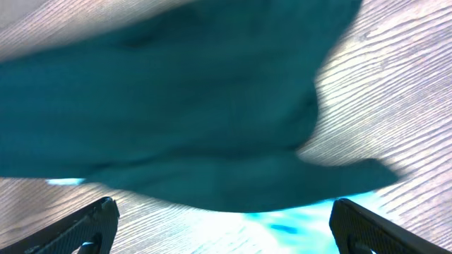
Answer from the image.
(1) Forward distance along the gripper's axis, fingertips to the dark fabric at [162, 109]? Roughly is fine.
Solution: ~27 cm.
(2) Does aligning the hand with the dark fabric at [162, 109] involve moving right?
Solution: No.
